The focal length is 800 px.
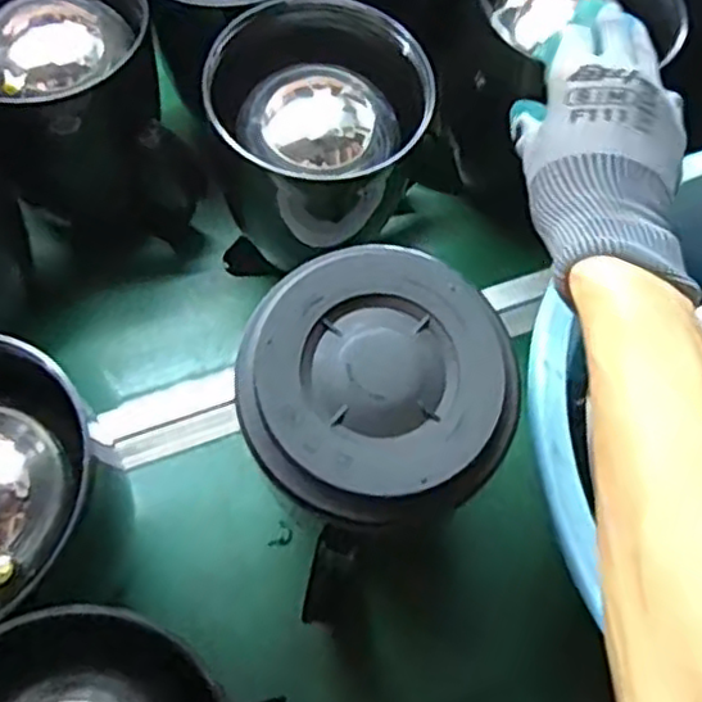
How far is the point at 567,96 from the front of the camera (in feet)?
1.25

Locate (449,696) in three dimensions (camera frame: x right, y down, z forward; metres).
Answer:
(0.056, 0.191, 0.494)

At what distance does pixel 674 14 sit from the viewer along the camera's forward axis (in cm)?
46.3

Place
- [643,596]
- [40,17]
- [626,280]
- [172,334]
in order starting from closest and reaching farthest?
[643,596] < [626,280] < [40,17] < [172,334]

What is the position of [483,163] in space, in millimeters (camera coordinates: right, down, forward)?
(103, -147, 607)

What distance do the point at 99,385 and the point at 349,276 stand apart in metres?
0.30

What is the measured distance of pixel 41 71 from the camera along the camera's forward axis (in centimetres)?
46.6

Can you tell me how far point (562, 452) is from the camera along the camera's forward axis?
417 mm

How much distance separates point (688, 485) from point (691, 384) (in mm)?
44

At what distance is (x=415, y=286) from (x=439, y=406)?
5.6 centimetres

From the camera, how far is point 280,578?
1.704 ft

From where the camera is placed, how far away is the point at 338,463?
343 mm

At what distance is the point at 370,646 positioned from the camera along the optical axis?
506mm

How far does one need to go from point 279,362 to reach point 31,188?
257 millimetres

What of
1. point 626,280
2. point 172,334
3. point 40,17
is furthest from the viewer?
point 172,334

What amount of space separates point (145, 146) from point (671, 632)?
422 millimetres

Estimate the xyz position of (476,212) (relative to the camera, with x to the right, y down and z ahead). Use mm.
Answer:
(100, -113, 628)

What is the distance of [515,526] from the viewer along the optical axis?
503 mm

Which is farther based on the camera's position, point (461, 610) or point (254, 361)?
point (461, 610)

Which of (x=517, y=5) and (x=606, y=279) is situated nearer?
(x=606, y=279)

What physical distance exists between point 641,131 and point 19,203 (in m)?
0.38

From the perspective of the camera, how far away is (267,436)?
0.35 meters

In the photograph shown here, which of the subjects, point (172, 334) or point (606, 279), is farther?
point (172, 334)
